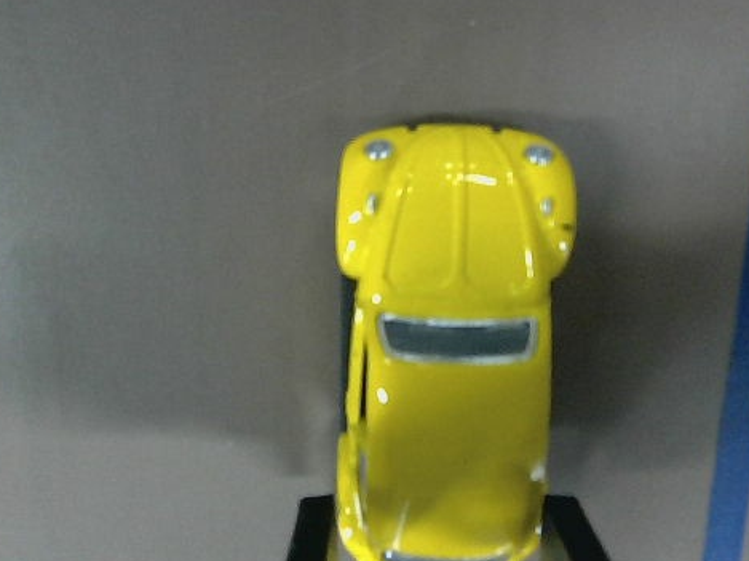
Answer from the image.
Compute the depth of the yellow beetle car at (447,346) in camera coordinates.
5.3 inches
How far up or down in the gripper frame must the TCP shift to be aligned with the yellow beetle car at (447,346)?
up 1.8 inches
